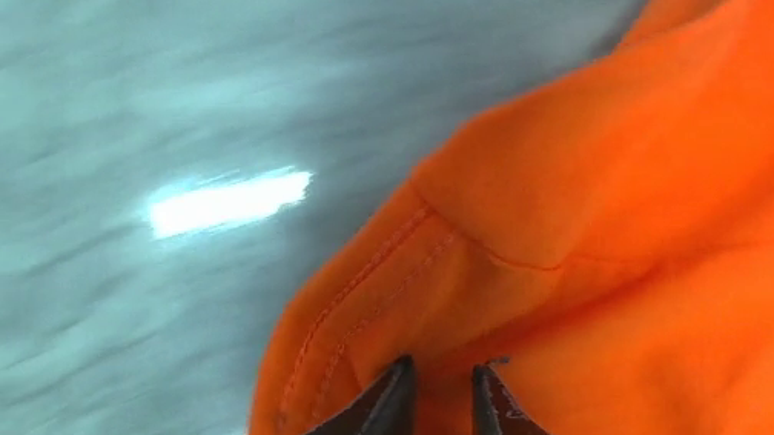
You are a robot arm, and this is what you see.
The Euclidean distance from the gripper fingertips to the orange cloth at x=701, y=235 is 2.9 in.
